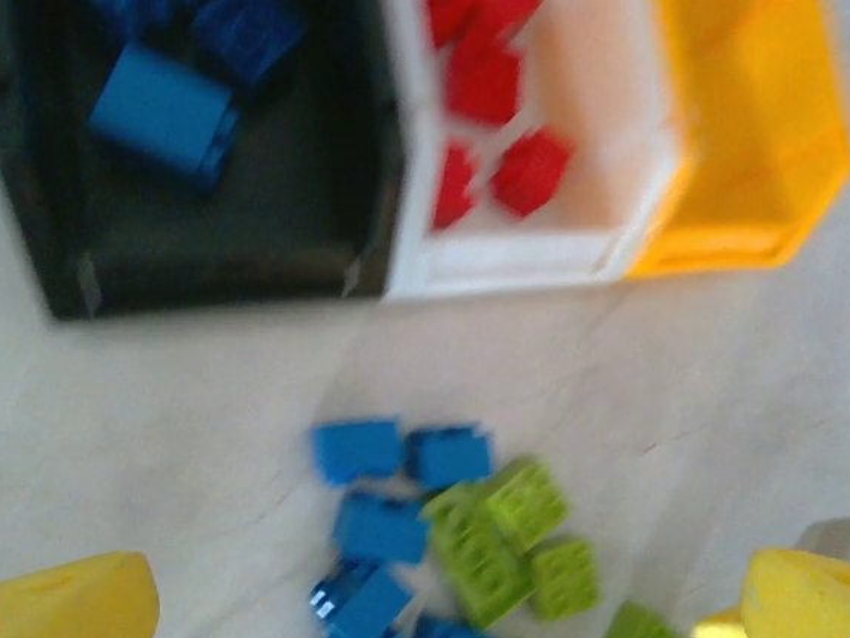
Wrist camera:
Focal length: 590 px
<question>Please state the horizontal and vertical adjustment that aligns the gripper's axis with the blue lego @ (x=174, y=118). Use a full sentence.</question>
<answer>The in-plane displacement from the gripper axis to the blue lego @ (x=174, y=118) amounts to 0.099 metres left and 0.058 metres up.</answer>
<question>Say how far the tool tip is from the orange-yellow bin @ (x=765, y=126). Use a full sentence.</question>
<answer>The distance from the fingertips to the orange-yellow bin @ (x=765, y=126) is 0.333 metres.</answer>
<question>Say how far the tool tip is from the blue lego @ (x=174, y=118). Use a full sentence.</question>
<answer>The distance from the fingertips to the blue lego @ (x=174, y=118) is 0.200 metres.</answer>
